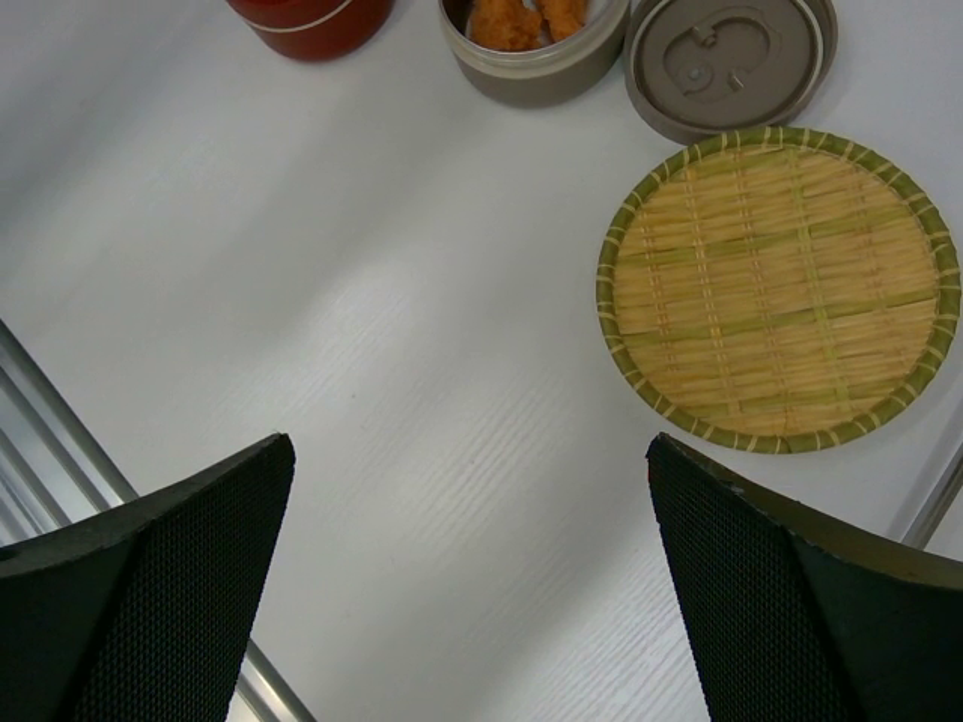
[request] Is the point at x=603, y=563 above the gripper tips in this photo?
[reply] no
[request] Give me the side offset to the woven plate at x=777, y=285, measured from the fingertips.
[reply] 166 millimeters to the right
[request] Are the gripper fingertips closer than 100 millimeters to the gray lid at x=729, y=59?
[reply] no
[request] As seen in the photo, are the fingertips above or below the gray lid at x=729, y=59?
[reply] below
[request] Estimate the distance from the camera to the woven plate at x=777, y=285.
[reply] approx. 321 millimeters
